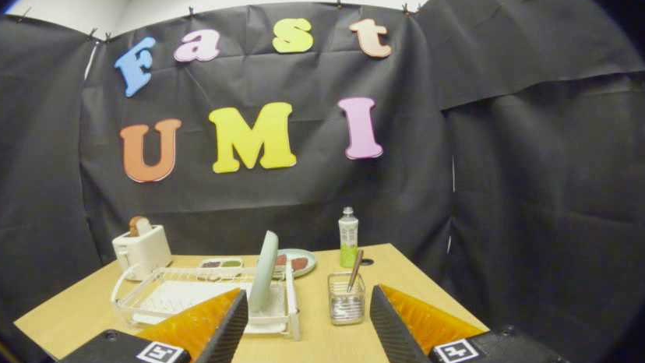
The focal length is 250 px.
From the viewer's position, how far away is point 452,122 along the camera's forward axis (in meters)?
1.02

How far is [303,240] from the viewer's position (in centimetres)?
104.1

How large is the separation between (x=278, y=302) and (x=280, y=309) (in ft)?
0.13

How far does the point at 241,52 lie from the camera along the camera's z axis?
0.96m

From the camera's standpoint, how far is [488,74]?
0.70 meters

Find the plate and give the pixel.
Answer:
(264,272)

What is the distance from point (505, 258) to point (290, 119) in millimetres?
1083

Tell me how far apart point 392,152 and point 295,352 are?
3.134ft

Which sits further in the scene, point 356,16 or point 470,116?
point 356,16

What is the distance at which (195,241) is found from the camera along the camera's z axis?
0.97 meters

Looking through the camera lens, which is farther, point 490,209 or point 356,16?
point 356,16

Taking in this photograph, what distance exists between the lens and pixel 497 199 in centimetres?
78.5

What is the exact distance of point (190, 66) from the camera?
0.93 meters

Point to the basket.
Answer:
(346, 298)

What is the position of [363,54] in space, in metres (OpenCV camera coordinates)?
(0.202, -0.695, 1.045)

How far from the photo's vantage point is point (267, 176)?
3.332ft

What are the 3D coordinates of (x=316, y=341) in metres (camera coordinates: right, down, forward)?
(-0.006, 0.351, 0.388)

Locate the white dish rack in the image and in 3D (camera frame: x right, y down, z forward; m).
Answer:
(177, 295), at (-0.383, 0.346, 0.520)

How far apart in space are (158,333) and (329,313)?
0.51 metres

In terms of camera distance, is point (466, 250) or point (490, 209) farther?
point (466, 250)
